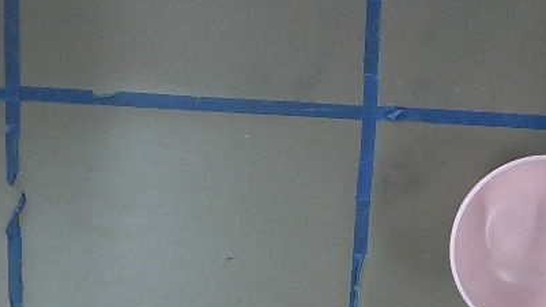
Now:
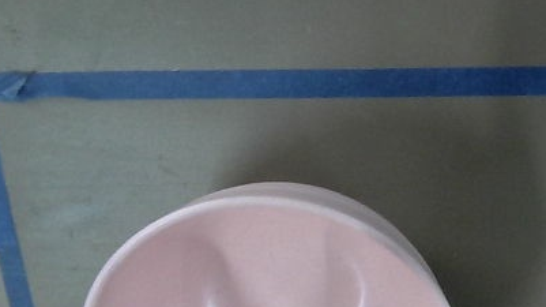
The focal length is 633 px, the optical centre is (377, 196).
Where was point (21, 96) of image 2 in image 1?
[396, 118]
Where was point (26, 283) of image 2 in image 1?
[368, 222]
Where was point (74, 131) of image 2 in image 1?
[418, 138]
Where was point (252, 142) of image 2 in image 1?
[508, 149]
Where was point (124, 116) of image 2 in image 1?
[446, 132]
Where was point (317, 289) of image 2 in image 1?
[530, 232]
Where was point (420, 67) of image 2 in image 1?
out of view
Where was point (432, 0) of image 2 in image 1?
out of view
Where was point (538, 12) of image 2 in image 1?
out of view
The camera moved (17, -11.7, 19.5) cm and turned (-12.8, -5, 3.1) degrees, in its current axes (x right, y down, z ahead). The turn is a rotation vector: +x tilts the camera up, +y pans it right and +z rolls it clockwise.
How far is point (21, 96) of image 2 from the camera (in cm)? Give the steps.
Same point in image 1: (396, 118)
Lens distortion: small
Without the rotation = (396, 118) rotated by (12.8, 5, -3.1) degrees = (446, -36)
Disparity in x = 446 − 21 = 425 px
Pixels from centre = 446 − 377 = 69 px
Depth = (focal length × move right − pixels from centre × move ahead) ÷ disparity = (633 × 17 − 69 × 19.5) ÷ 425 = (10761 − 1345.5) ÷ 425 = 9415.5 ÷ 425 = 22.2 cm
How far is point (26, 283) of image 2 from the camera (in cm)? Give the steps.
Same point in image 1: (368, 222)
Lens distortion: small
Without the rotation = (368, 222) rotated by (12.8, 5, -3.1) degrees = (421, 78)
Disparity in x = 421 − 26 = 395 px
Pixels from centre = 421 − 377 = 44 px
Depth = (focal length × move right − pixels from centre × move ahead) ÷ disparity = (633 × 17 − 44 × 19.5) ÷ 395 = (10761 − 858) ÷ 395 = 9903 ÷ 395 = 25.1 cm
